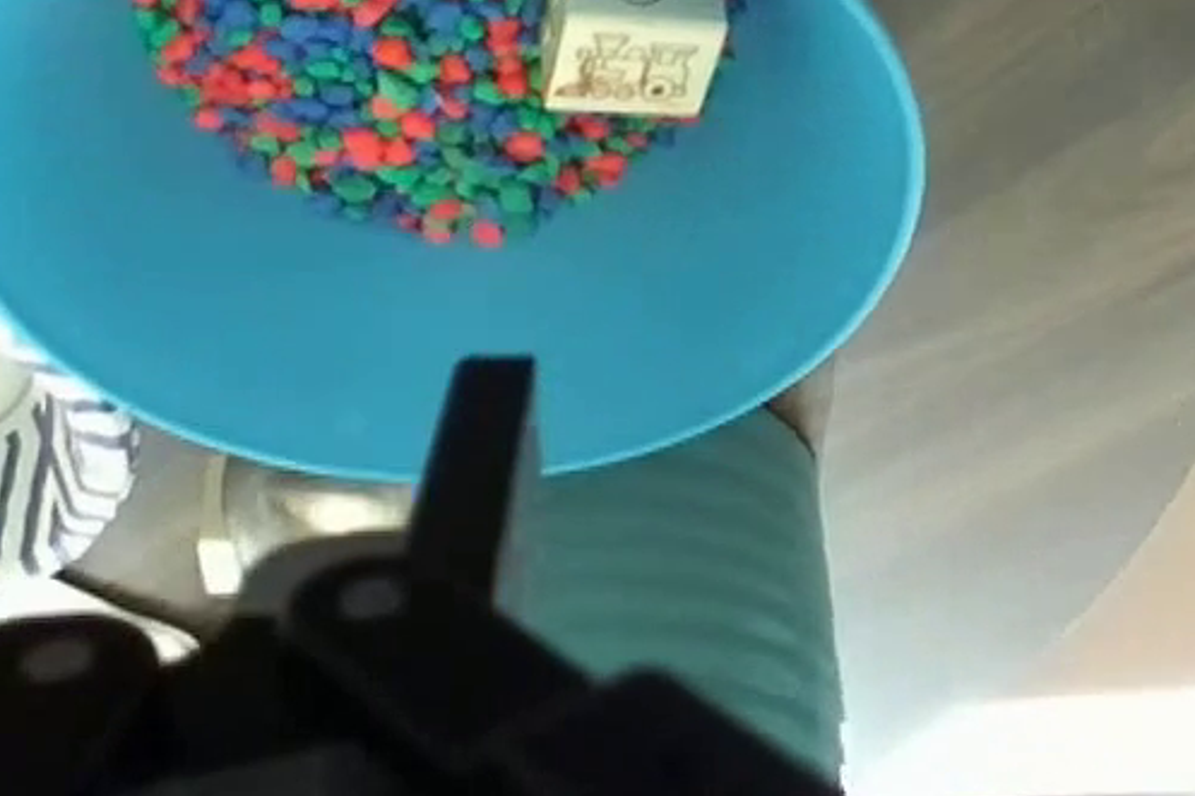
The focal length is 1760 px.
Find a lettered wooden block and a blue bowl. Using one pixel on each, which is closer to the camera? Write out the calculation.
Lettered wooden block: at (635, 10), depth ≈ 31.9 cm
Blue bowl: at (222, 299), depth ≈ 36.7 cm
Compare the depths: 31.9 < 36.7
Closer to the camera: lettered wooden block
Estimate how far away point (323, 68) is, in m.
0.350
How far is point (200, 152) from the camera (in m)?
0.370
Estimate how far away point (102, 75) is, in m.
0.343
